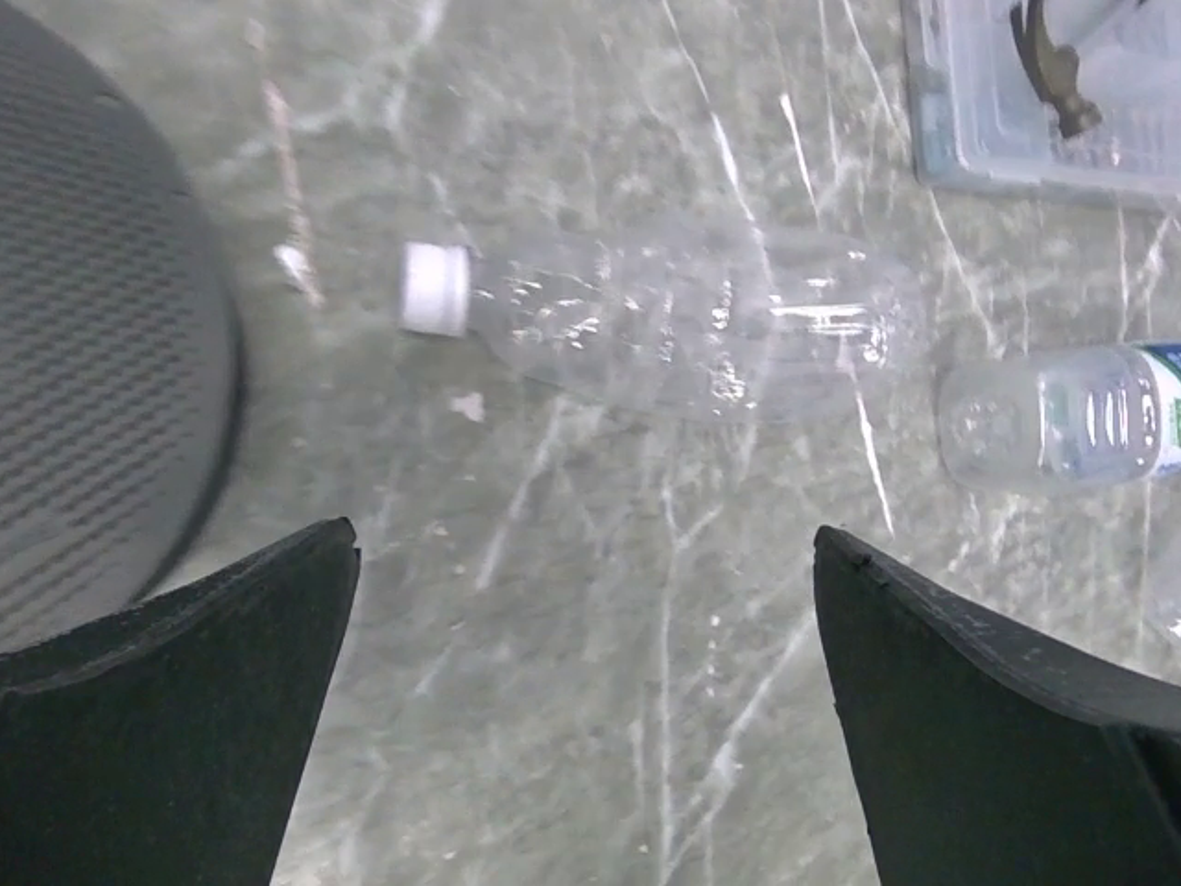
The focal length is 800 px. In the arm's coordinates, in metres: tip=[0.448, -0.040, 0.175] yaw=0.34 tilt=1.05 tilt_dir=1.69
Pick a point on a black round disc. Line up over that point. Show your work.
Black round disc: at (26, 469)
Spot straight below the gripper: (442, 543)
Gap right in the picture ~ -0.114 m
Gap up in the picture ~ 0.016 m
Picture right, in the arm's axes = (cos(yaw), sin(yaw)) = (cos(0.34), sin(0.34)) = (0.943, 0.333)
Picture up, in the arm's axes = (-sin(yaw), cos(yaw)) = (-0.333, 0.943)
Move = gap right * picture right + gap up * picture up = -0.114 * (0.943, 0.333) + 0.016 * (-0.333, 0.943) = (-0.113, -0.023) m
Goal = tip + move = (0.448, -0.040) + (-0.113, -0.023) = (0.335, -0.063) m
Length of the move = sqrt((-0.113)**2 + (-0.023)**2) = 0.115 m
Lined up before the move (within 0.02 m)? 0.115 >= 0.02, so no
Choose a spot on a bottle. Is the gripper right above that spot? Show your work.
Bottle: at (1074, 419)
Spot straight below the gripper: (442, 543)
Gap right in the picture ~ 0.269 m
Gap up in the picture ~ 0.058 m
Picture right, in the arm's axes = (cos(yaw), sin(yaw)) = (cos(0.34), sin(0.34)) = (0.943, 0.333)
Picture up, in the arm's axes = (-sin(yaw), cos(yaw)) = (-0.333, 0.943)
Move = gap right * picture right + gap up * picture up = 0.269 * (0.943, 0.333) + 0.058 * (-0.333, 0.943) = (0.234, 0.144) m
Goal = tip + move = (0.448, -0.040) + (0.234, 0.144) = (0.682, 0.104) m
Length of the move = sqrt(0.234**2 + 0.144**2) = 0.275 m
Lined up (within 0.02 m)? 0.275 >= 0.02, so no
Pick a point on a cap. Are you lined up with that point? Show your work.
Cap: at (434, 309)
Spot straight below the gripper: (442, 543)
Gap right in the picture ~ -0.012 m
Gap up in the picture ~ 0.077 m
Picture right, in the arm's axes = (cos(yaw), sin(yaw)) = (cos(0.34), sin(0.34)) = (0.943, 0.333)
Picture up, in the arm's axes = (-sin(yaw), cos(yaw)) = (-0.333, 0.943)
Move = gap right * picture right + gap up * picture up = -0.012 * (0.943, 0.333) + 0.077 * (-0.333, 0.943) = (-0.037, 0.069) m
Goal = tip + move = (0.448, -0.040) + (-0.037, 0.069) = (0.411, 0.029) m
Length of the move = sqrt((-0.037)**2 + 0.069**2) = 0.078 m
Lined up (within 0.02 m)? 0.078 >= 0.02, so no
